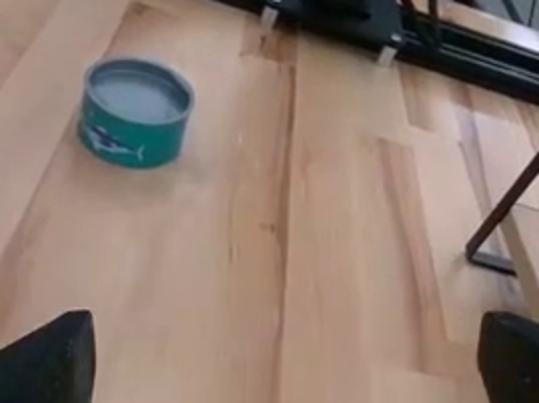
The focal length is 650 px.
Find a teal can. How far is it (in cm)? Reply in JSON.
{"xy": [136, 96], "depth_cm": 37.7}
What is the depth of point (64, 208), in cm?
33.3
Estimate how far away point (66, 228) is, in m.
0.33
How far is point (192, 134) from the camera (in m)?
0.41
